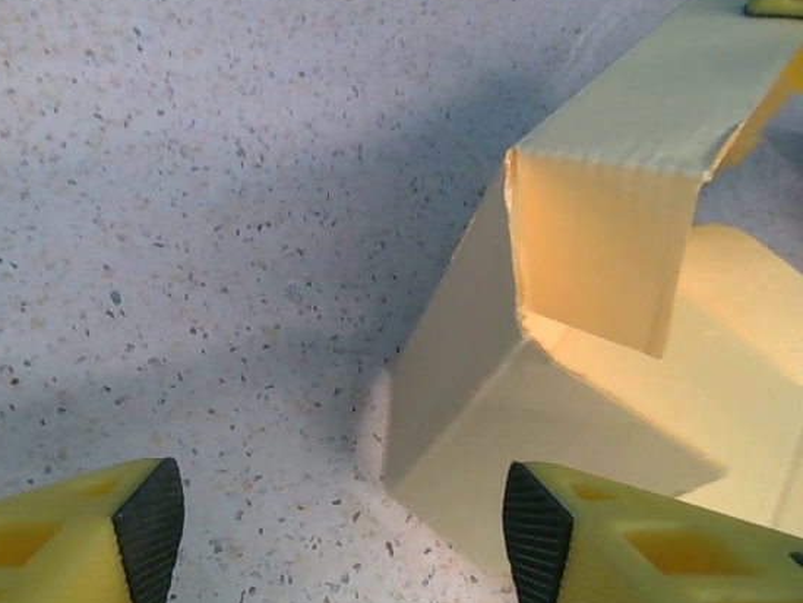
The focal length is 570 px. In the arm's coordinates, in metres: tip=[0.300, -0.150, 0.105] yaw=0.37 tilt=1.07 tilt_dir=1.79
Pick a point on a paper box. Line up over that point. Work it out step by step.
Paper box: at (515, 354)
Spot straight below the gripper: (260, 560)
Error right in the image: about 0.036 m
Error up in the image: about 0.029 m
Image right, in the arm's axes = (cos(yaw), sin(yaw)) = (cos(0.37), sin(0.37)) = (0.932, 0.362)
Image up, in the arm's axes = (-sin(yaw), cos(yaw)) = (-0.362, 0.932)
Move = error right * image right + error up * image up = 0.036 * (0.932, 0.362) + 0.029 * (-0.362, 0.932) = (0.023, 0.040) m
Goal = tip + move = (0.300, -0.150) + (0.023, 0.040) = (0.323, -0.110) m
Distance to move = sqrt(0.023^2 + 0.040^2) = 0.046 m
Lined up to begin with (within 0.02 m)? 0.046 >= 0.02, so no
